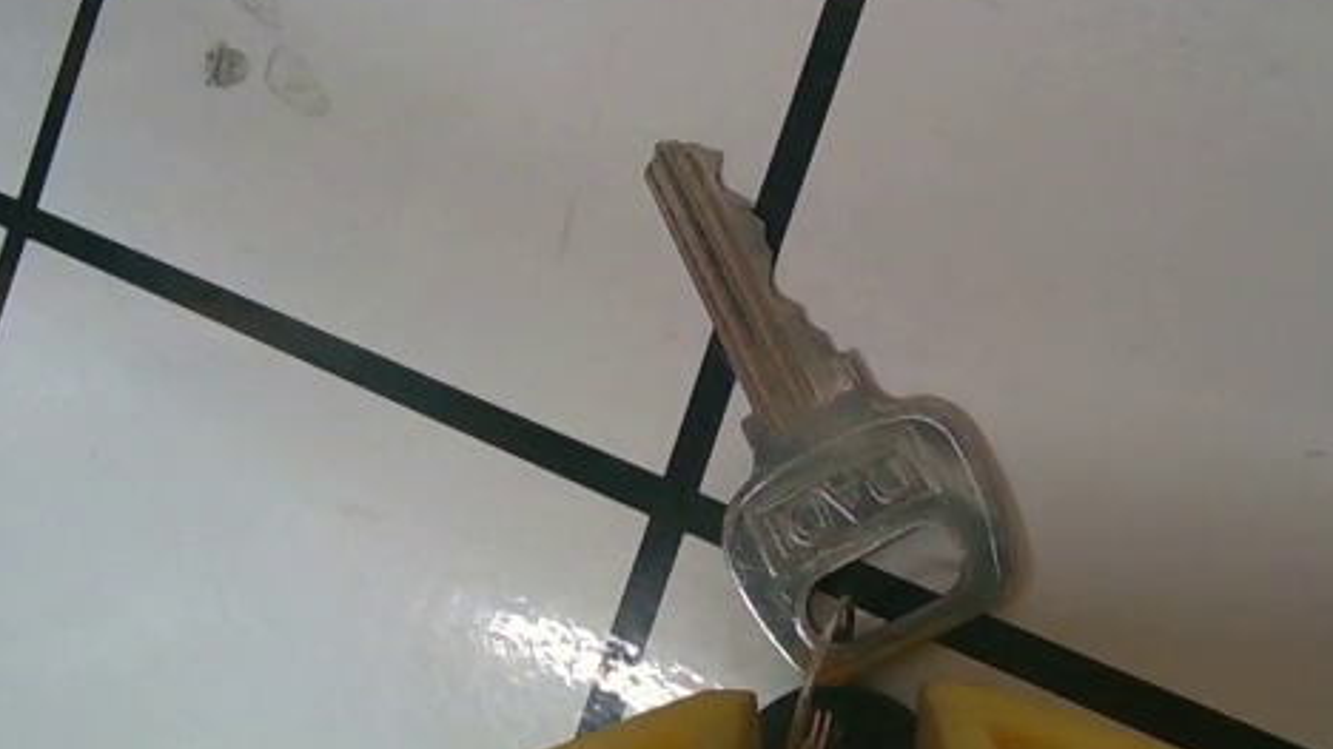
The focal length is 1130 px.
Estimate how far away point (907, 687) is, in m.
0.10
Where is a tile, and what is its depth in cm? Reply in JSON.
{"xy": [234, 608], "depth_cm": 12.5}
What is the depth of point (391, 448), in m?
0.12
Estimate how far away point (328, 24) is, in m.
0.13
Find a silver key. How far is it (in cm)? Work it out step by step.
Position in the image: (861, 465)
Edges: (684, 142), (922, 641)
Span in pixels = √((922 - 684)² + (641 - 142)²) = 553 px
Actual span ≈ 5.2 cm
Distance = focal length · actual span / span in pixels = 1130 · 5.2 / 553 = 10.6 cm
